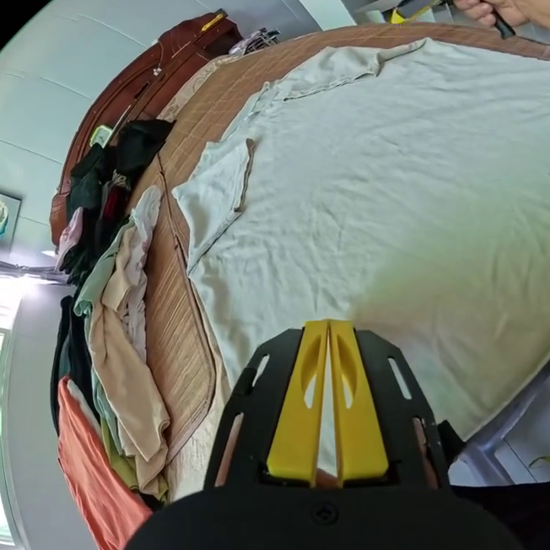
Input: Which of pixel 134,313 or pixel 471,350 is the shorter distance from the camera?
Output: Pixel 471,350 is closer.
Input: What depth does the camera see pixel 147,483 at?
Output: I'd estimate 0.338 m.
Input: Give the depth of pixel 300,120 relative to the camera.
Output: 0.445 m from the camera.
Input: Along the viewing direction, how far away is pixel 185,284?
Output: About 0.498 m.
